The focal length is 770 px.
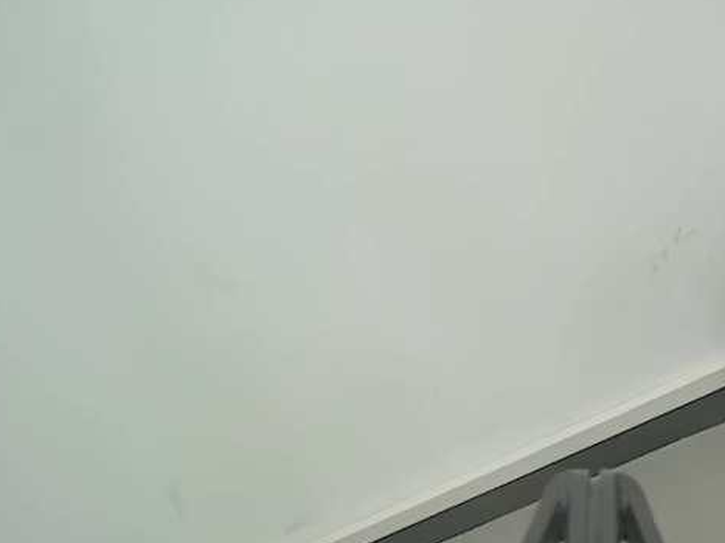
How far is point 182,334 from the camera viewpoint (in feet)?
2.54

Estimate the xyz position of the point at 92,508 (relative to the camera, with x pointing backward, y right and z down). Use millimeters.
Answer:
(-883, -287, 256)

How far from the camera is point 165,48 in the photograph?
670 millimetres

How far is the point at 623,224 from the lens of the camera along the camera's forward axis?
0.66 meters

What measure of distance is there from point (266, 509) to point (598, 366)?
15.68 inches

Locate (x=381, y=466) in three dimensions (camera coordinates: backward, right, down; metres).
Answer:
(-0.814, 0.012, 0.204)

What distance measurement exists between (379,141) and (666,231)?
10.07 inches

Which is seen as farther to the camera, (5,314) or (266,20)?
(5,314)

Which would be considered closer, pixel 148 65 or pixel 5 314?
pixel 148 65

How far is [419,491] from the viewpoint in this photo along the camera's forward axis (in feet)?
2.69

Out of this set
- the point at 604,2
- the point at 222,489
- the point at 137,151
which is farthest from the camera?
the point at 222,489

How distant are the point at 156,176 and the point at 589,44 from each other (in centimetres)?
36.5

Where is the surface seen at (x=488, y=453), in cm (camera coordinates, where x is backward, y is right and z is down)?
(-79.0, 12.4, 18.9)

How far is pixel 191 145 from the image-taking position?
2.289 ft

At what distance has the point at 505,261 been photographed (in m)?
0.69

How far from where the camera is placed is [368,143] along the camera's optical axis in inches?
26.46

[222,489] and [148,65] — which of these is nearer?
[148,65]

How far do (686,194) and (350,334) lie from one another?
1.101 feet

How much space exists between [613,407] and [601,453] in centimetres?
5.6

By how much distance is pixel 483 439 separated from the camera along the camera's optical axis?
0.78m

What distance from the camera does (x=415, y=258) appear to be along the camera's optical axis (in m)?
0.71

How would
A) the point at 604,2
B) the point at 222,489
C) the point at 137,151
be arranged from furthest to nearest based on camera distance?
the point at 222,489 → the point at 137,151 → the point at 604,2

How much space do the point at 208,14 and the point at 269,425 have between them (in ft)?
1.22
